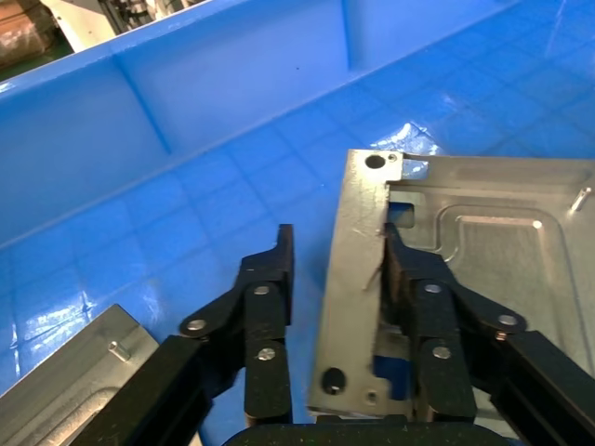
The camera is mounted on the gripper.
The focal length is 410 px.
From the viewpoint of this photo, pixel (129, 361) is 6.7 in away.
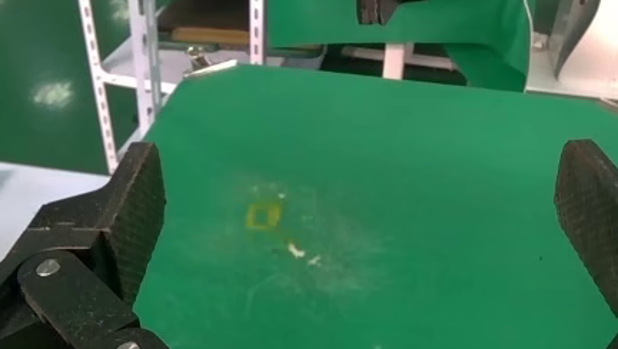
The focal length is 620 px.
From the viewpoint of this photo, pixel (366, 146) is 27.6 in away.
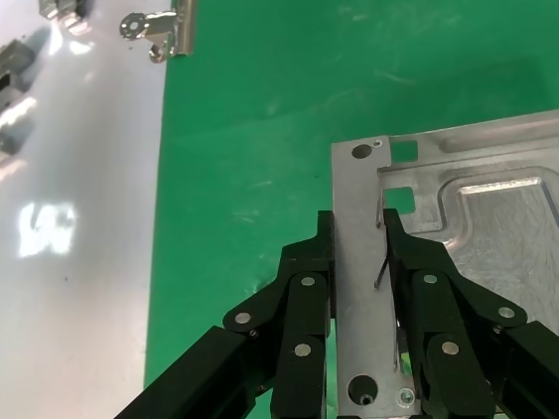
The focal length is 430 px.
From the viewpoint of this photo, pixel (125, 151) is 19.7 in away.
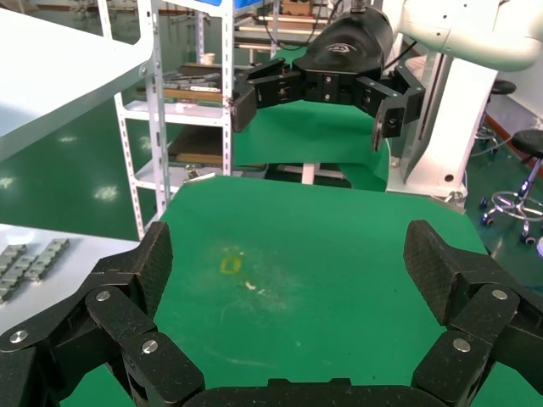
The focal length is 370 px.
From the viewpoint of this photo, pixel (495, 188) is 110.1 in away.
